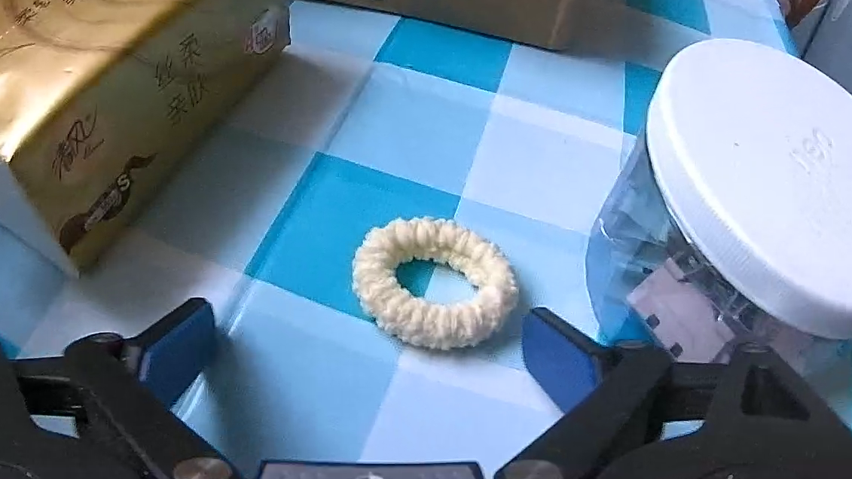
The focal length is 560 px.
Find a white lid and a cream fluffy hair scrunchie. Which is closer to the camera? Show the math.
White lid: pixel (784, 182), depth: about 10.8 cm
Cream fluffy hair scrunchie: pixel (419, 321), depth: about 15.0 cm
Comparison: 10.8 < 15.0
Closer: white lid
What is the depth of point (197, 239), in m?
0.176
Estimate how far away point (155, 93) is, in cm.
16.6
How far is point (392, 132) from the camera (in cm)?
20.9
